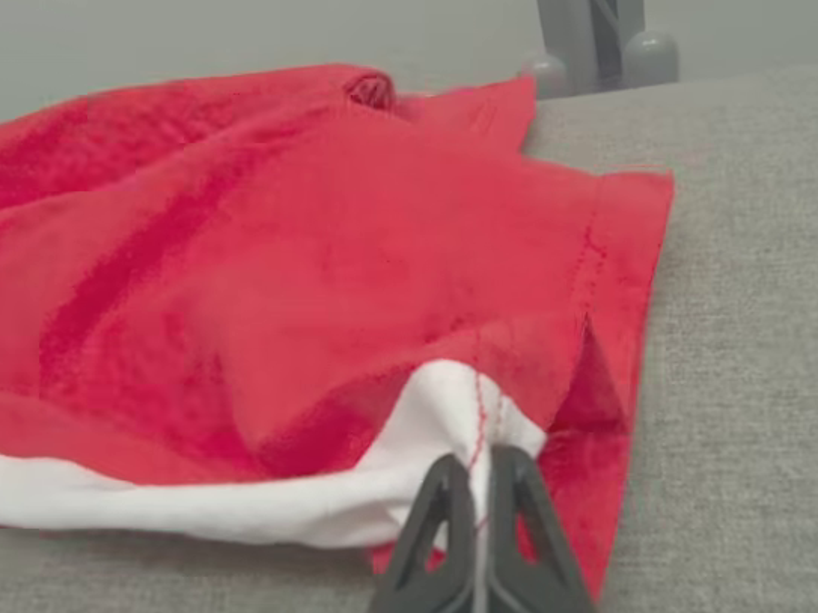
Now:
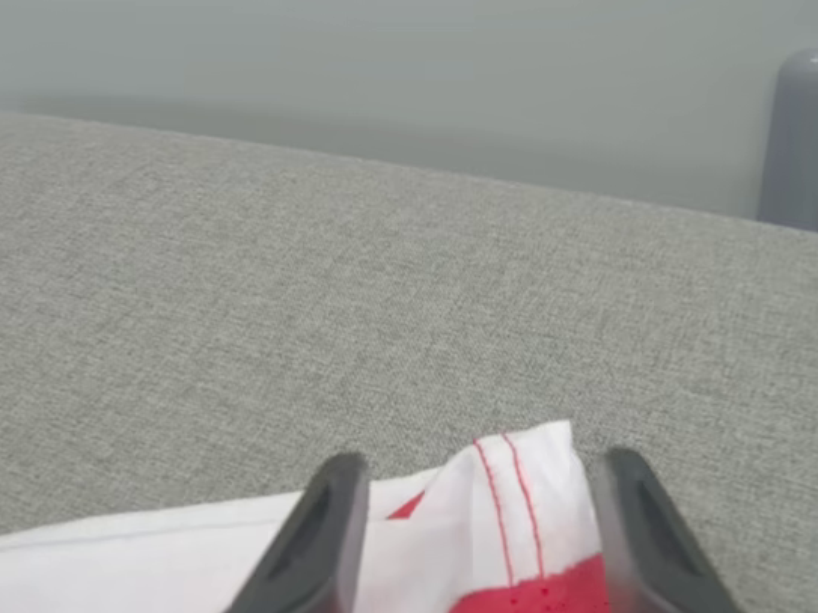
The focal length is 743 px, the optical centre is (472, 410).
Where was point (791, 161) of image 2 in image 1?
hidden
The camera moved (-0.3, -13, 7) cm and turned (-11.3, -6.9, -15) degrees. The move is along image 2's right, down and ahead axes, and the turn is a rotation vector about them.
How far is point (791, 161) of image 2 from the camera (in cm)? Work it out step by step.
Match in image 1: hidden, so can't triangulate
Depth by eye ≈ 40.9 cm
